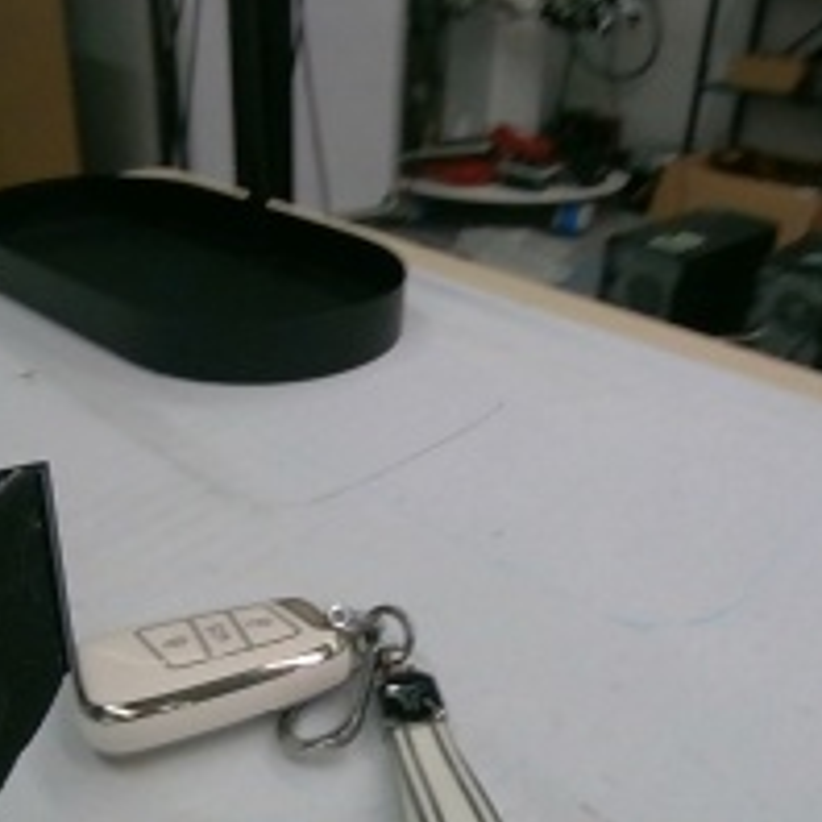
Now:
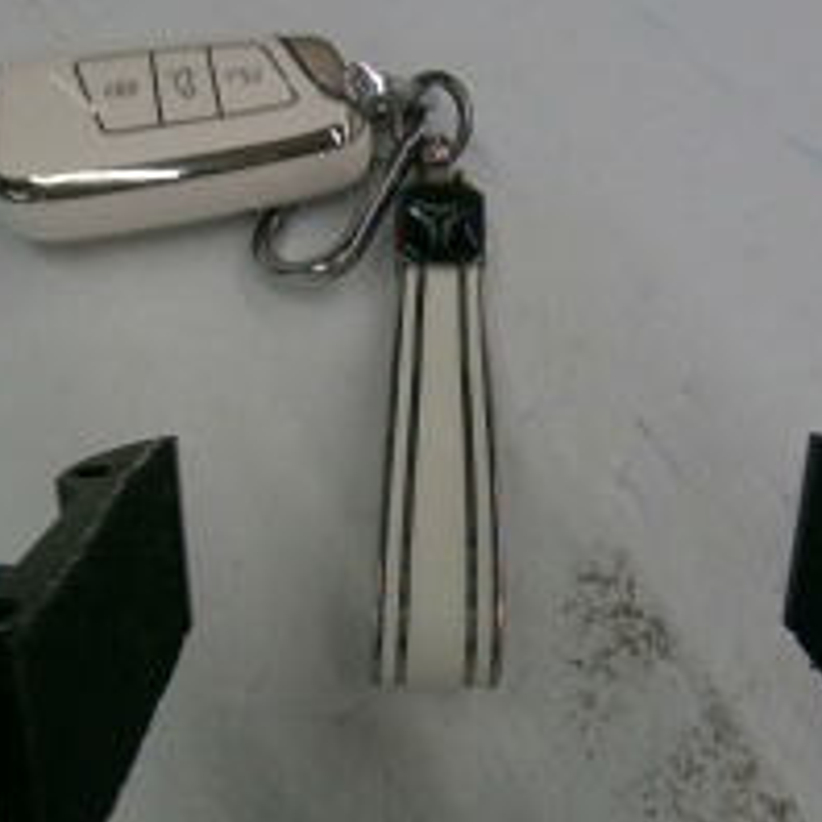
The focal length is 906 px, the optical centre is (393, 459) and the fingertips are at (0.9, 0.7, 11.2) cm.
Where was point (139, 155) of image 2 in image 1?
[198, 678]
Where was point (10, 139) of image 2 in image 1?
[100, 682]
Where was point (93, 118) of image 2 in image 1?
[160, 661]
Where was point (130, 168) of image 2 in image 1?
[194, 687]
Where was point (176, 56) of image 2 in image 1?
[208, 618]
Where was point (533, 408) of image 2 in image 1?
[508, 810]
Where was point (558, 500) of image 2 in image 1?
out of view
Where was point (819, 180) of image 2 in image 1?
[640, 638]
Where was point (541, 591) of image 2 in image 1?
out of view
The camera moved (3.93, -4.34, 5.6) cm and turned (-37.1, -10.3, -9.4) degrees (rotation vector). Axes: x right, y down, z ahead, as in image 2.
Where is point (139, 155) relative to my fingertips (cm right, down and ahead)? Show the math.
In image 1: (198, 678)
Lens distortion: small
With the camera's turn undone = (198, 678) rotated by (37.1, 10.3, 9.4) degrees = (378, 44)
Shift in x = 378 - 139 = 239 px
Pixels from centre = 378 - 393 = -15 px
Depth = (focal length * move right - pixels from centre * move ahead) / shift = (906 * 3.93 - (-15) * 5.6) / 239 = (3560.58 - (-84)) / 239 = 3644.58 / 239 = 15.2 cm
Right of the camera = (x - centre x) * depth / focal length = (139 - 393) * 15.2 / 906 = -4.3 cm
Down from the camera = (y - centre y) * depth / focal length = (155 - 459) * 15.2 / 906 = -5.1 cm
Offset = (right, down, depth) - fingertips = (-4.3, -5.1, 15.2) - (0.9, 0.7, 11.2) = (-5.2, -5.8, 4.0) cm
Between the fingers? no
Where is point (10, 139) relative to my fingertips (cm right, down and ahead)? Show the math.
In image 1: (100, 682)
Lens distortion: small
With the camera's turn undone = (100, 682) rotated by (37.1, 10.3, 9.4) degrees = (280, 33)
Shift in x = 280 - 10 = 270 px
Pixels from centre = 280 - 393 = -113 px
Depth = (focal length * move right - pixels from centre * move ahead) / shift = (906 * 3.93 - (-113) * 5.6) / 270 = (3560.58 - (-632.8)) / 270 = 4193.38 / 270 = 15.5 cm
Right of the camera = (x - centre x) * depth / focal length = (10 - 393) * 15.5 / 906 = -6.6 cm
Down from the camera = (y - centre y) * depth / focal length = (139 - 459) * 15.5 / 906 = -5.5 cm
Offset = (right, down, depth) - fingertips = (-6.6, -5.5, 15.5) - (0.9, 0.7, 11.2) = (-7.5, -6.2, 4.3) cm
Between the fingers? no
